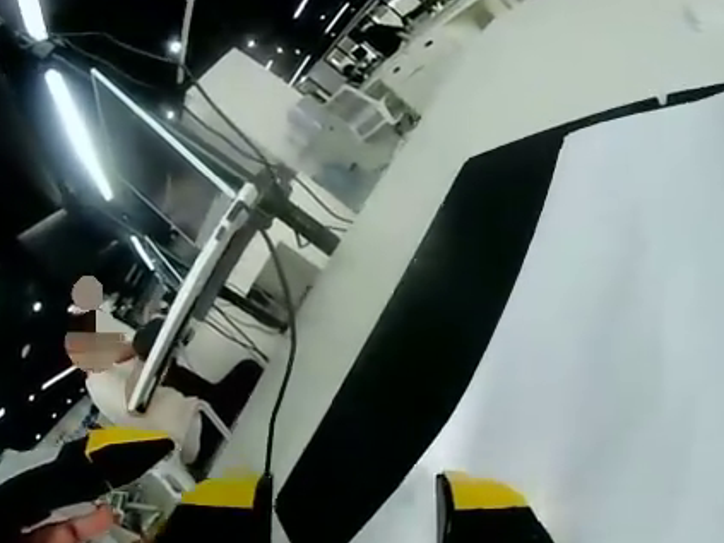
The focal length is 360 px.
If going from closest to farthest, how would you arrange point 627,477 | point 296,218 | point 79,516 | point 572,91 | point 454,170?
point 627,477, point 79,516, point 572,91, point 454,170, point 296,218

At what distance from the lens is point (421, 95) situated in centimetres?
245.1

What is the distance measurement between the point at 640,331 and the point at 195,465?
1.570m

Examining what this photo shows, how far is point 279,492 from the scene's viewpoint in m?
0.211

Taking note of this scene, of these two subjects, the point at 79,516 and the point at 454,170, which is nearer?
the point at 79,516

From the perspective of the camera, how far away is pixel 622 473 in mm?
72

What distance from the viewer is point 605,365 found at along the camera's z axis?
101 mm

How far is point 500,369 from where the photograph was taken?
0.465 ft

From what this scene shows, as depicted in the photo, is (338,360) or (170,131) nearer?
(338,360)

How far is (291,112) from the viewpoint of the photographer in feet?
11.576

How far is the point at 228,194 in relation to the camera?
0.351 m

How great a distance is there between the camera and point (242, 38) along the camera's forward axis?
12.995ft

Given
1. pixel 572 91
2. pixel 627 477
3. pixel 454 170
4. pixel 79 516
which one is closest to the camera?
pixel 627 477

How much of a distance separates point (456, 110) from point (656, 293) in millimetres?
403

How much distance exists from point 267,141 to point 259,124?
260 millimetres

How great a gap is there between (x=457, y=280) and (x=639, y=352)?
124mm

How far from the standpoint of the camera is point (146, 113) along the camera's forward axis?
1.006 feet

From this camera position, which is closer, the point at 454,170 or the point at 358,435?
the point at 358,435

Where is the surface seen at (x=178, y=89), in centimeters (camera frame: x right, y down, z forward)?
(-225.1, -239.5, 376.1)

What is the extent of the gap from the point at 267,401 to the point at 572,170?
1.072 feet

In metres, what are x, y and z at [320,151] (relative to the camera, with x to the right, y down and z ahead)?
(-0.433, -1.320, 3.793)

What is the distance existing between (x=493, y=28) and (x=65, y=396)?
19.583 feet

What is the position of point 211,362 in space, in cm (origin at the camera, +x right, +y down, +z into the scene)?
(-71.5, 41.7, 156.9)
